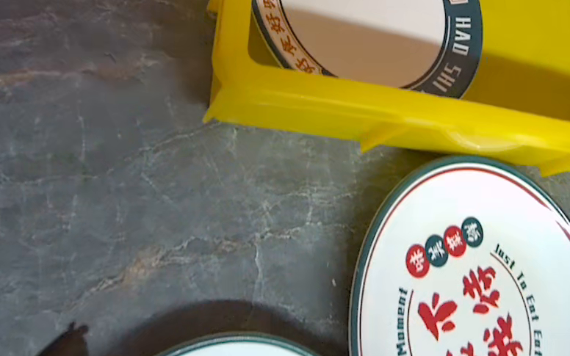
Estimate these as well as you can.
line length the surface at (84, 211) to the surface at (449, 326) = 0.22 m.
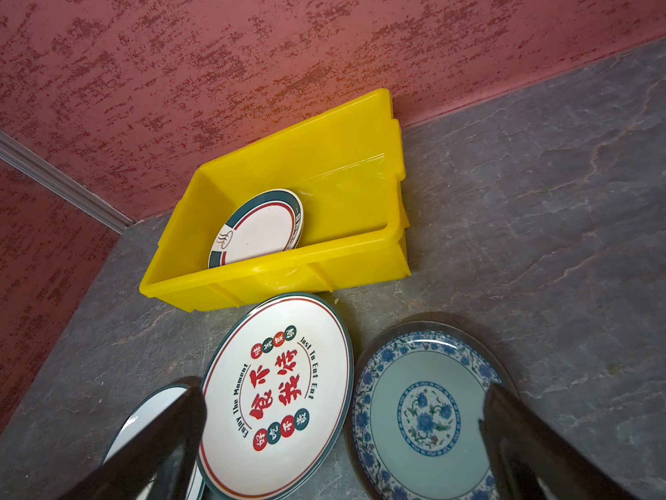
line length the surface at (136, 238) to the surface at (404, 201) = 0.67 m.
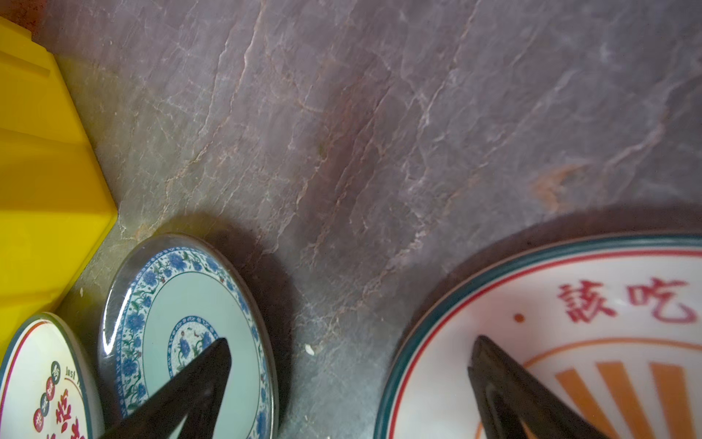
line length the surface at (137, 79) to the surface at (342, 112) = 0.19 m.
